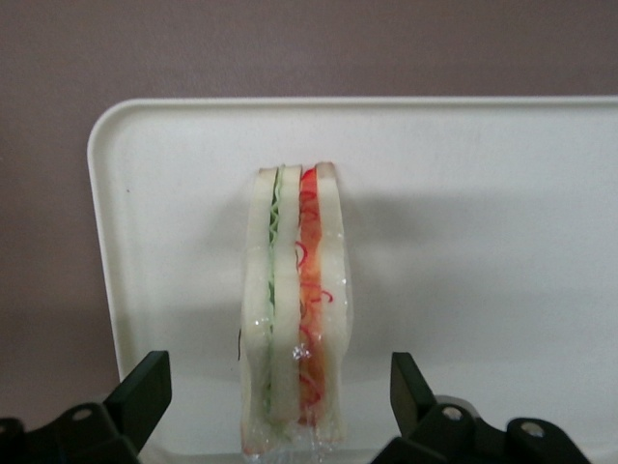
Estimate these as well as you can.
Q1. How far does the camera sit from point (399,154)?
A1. about 23.0 centimetres

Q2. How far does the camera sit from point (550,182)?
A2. about 23.8 centimetres

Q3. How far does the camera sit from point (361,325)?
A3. about 25.6 centimetres

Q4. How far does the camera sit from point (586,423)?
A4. about 28.1 centimetres

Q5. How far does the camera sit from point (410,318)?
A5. about 25.6 centimetres

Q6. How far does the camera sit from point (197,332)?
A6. about 25.3 centimetres

